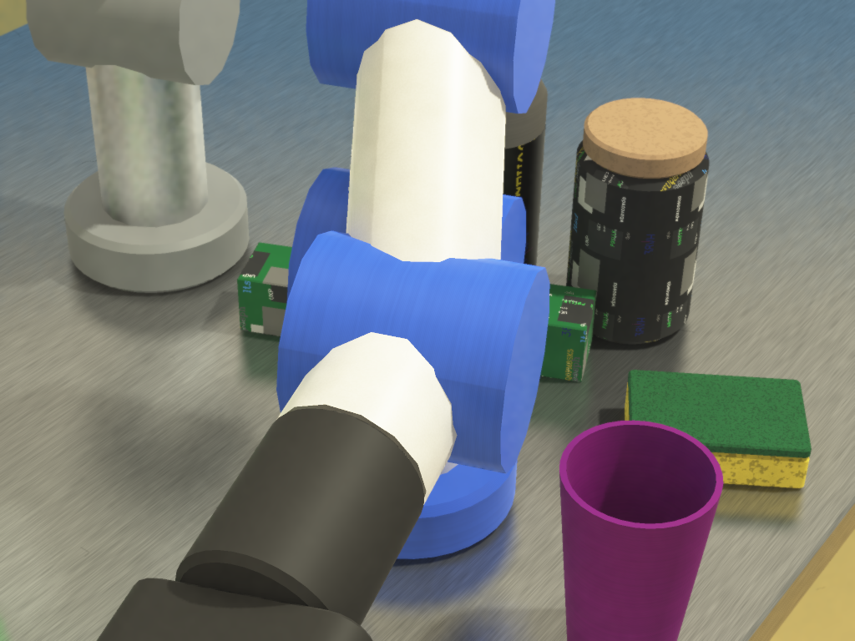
### What's the distance to the sponge at [731, 421] from the camera position?
A: 85.6 cm
B: 26.2 cm
C: 47.4 cm
A

### What's the distance to the cup at [629, 558] from the camera position?
A: 35.4 cm
B: 68.5 cm
C: 132.5 cm
D: 256.2 cm
B

### What's the distance to the jar at [638, 216] from the camera position?
A: 89.8 cm
B: 56.4 cm
C: 35.4 cm
D: 143.0 cm
A

### What's the distance to the spot at [621, 219] from the camera position?
A: 61.9 cm
B: 90.2 cm
B

### What's the distance to the spot at [418, 528] from the camera position?
A: 165.2 cm
B: 79.2 cm
B

### What's the distance to the spot at [360, 389] from the camera position?
A: 31.2 cm
B: 43.7 cm
C: 61.3 cm
C

### Please verify whether the lens is less than 100 cm from the spot at [264, 599].
A: No
B: Yes
B

### What is the depth value of the spot at [262, 310]?
A: 46.0 cm
B: 94.9 cm
B

